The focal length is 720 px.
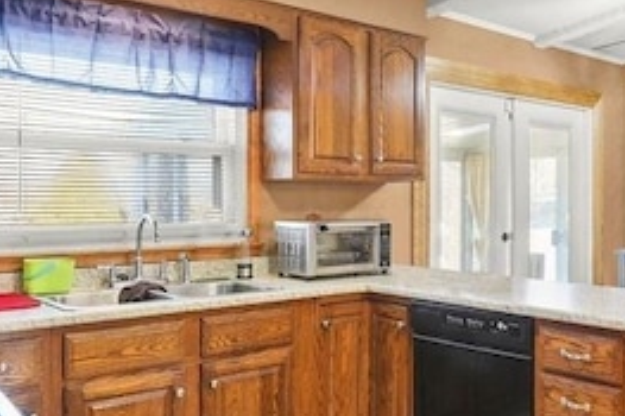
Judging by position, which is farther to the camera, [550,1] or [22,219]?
[550,1]

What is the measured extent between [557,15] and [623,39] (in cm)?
87

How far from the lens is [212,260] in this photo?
3484mm

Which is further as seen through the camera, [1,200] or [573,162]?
[573,162]

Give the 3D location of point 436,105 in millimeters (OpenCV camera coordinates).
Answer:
(800, -654, 4493)

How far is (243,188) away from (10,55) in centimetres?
115

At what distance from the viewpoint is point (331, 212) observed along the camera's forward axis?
3.90 metres

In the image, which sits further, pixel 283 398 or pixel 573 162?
pixel 573 162

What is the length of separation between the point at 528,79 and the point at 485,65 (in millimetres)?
428

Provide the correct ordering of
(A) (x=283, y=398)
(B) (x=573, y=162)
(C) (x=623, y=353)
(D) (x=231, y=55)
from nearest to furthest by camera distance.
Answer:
(C) (x=623, y=353) < (A) (x=283, y=398) < (D) (x=231, y=55) < (B) (x=573, y=162)

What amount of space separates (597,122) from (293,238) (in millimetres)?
3146

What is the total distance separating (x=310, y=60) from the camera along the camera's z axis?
3.47 m

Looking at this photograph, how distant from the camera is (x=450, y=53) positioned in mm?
4472

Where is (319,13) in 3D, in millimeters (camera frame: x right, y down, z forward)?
(52, -969, 3572)

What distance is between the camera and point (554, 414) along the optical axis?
7.78ft

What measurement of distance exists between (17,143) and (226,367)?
4.08ft

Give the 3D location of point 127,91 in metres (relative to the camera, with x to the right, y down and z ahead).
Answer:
(-0.78, -0.51, 3.28)

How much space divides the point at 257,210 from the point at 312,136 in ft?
1.56

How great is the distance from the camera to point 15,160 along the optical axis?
123 inches

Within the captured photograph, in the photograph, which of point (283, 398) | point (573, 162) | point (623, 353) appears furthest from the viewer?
point (573, 162)

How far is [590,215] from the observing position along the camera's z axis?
5366mm

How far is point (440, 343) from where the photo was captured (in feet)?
9.30

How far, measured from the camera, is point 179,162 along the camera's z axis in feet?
11.5
